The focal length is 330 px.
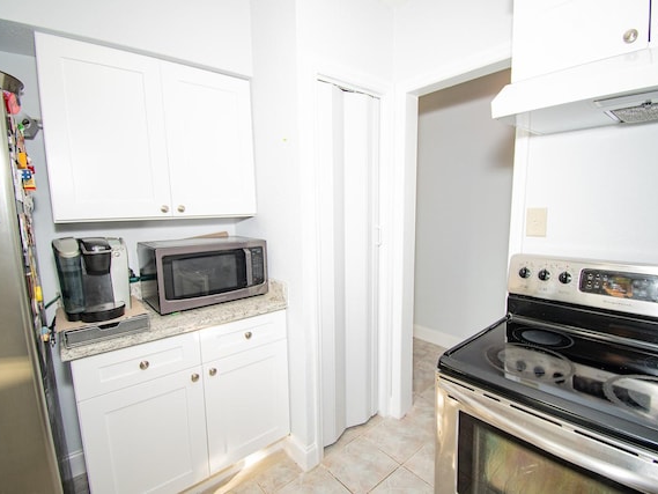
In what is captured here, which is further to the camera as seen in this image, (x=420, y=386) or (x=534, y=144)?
(x=420, y=386)

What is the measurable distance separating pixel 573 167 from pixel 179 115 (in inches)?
69.9

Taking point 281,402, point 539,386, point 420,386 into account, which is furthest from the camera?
point 420,386

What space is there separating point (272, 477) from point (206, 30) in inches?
90.4

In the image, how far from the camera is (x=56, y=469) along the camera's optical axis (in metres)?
1.15

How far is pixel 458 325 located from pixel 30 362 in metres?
2.89

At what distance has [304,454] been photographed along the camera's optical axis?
1.72m

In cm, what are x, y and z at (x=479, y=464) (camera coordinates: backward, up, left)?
(-97, -66, -46)

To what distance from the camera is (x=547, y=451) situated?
0.80 meters

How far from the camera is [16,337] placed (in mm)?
1043

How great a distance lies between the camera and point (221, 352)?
1.55m

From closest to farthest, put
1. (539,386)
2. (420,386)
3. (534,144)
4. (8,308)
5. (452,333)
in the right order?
1. (539,386)
2. (8,308)
3. (534,144)
4. (420,386)
5. (452,333)

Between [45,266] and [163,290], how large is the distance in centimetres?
64

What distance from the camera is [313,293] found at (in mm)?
1647

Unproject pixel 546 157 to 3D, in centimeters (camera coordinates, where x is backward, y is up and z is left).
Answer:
(-132, 37, -90)

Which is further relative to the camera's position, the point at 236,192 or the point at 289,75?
the point at 236,192

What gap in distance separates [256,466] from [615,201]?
2054 mm

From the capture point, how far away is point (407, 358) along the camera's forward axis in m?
2.09

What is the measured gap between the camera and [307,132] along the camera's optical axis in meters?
1.55

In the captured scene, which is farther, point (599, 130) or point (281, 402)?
point (281, 402)

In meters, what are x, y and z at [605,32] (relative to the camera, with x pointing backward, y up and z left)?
(-0.91, 0.62, -0.80)

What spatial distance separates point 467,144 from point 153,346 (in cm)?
272

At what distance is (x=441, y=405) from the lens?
103cm
